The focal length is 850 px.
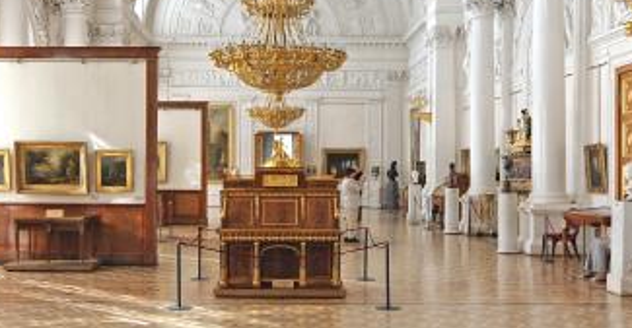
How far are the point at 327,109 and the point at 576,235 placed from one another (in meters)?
21.2

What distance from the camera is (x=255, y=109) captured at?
21.2 m

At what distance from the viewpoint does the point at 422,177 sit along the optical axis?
25.8m

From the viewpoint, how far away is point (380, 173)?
35.0m

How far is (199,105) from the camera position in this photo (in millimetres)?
22849

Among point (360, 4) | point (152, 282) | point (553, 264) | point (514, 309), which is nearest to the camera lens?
point (514, 309)

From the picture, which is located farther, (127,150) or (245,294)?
(127,150)

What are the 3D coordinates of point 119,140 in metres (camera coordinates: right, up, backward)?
(-3.18, 0.38, -13.51)

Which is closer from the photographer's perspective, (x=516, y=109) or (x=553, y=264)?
(x=553, y=264)

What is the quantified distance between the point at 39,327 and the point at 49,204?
18.1 feet

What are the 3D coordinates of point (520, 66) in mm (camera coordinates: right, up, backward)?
(4532, 2171, -19207)

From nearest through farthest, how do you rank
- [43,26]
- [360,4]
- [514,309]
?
[514,309] < [43,26] < [360,4]

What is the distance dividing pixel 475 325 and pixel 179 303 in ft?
10.7

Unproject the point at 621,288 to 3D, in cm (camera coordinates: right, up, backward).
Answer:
(378, -155, -1077)

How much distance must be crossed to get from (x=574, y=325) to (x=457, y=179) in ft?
43.5

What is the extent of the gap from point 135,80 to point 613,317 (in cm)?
810

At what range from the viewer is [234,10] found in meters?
35.2

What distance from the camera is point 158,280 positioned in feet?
38.9

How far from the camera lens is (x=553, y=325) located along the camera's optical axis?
336 inches

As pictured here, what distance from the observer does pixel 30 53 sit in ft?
43.5

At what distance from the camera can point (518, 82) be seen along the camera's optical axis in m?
19.3

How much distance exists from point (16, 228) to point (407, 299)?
6337mm

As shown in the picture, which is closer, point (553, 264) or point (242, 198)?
point (242, 198)
